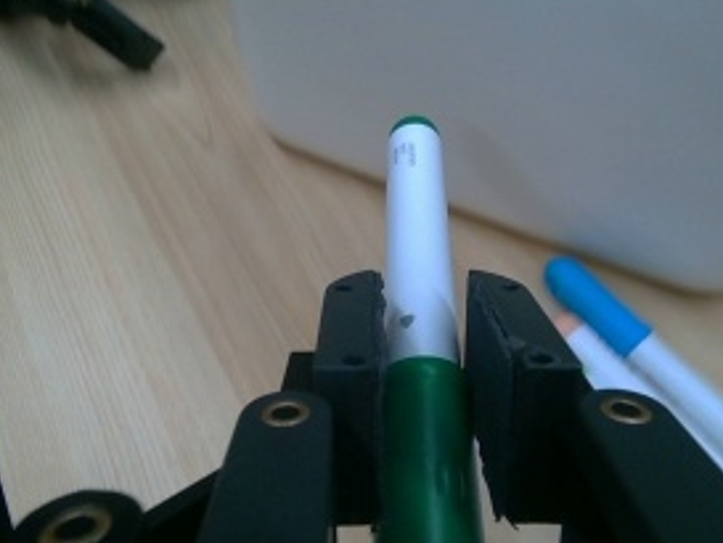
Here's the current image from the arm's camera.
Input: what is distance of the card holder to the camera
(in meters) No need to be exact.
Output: This photo doesn't show any card holder.
Input: Locate the blue-capped marker with one point.
Output: <610, 319>
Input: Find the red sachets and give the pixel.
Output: No red sachets in view, so I can't say.
